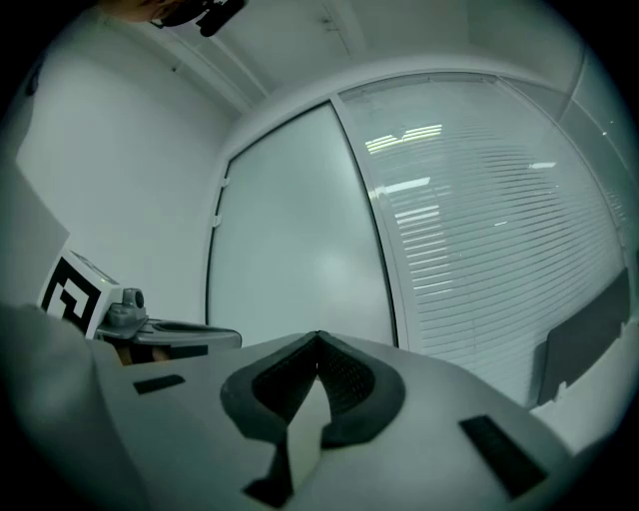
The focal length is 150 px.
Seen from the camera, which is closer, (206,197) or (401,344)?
(401,344)

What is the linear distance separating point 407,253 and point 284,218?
18.56 inches

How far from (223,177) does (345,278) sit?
1185 mm

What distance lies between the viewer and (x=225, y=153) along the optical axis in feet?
3.549

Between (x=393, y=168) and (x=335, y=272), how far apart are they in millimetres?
408

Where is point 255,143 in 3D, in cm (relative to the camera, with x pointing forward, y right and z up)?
(91.4, -47.8, 84.5)

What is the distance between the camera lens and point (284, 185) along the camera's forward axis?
651 millimetres

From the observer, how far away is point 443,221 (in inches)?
13.78

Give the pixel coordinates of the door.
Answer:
(299,231)

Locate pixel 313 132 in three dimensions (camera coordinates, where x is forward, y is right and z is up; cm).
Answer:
(67.2, -3.5, 66.7)

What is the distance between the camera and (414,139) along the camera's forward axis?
16.85 inches

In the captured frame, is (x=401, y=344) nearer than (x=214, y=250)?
Yes

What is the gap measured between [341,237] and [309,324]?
301mm

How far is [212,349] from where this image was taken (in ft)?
0.341

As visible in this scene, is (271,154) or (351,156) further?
(271,154)

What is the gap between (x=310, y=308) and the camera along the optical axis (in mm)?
467

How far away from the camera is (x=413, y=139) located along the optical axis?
1.411 feet

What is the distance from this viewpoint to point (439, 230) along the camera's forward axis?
1.151 feet
